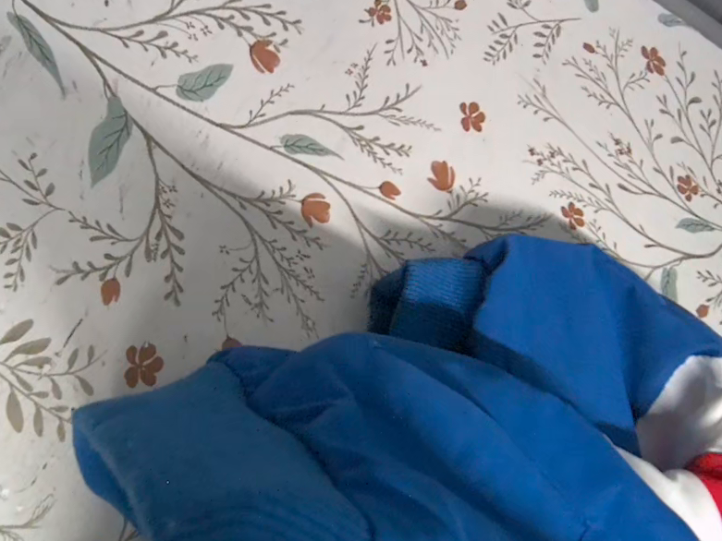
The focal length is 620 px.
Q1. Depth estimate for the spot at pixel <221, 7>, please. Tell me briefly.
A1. The spot at pixel <221, 7> sits about 290 mm away.

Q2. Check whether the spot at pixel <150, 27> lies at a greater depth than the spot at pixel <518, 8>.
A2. Nope

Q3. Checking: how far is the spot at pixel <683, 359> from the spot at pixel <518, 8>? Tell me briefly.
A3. I get 200 mm.

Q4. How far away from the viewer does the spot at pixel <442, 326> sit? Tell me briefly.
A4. 280 mm, roughly.

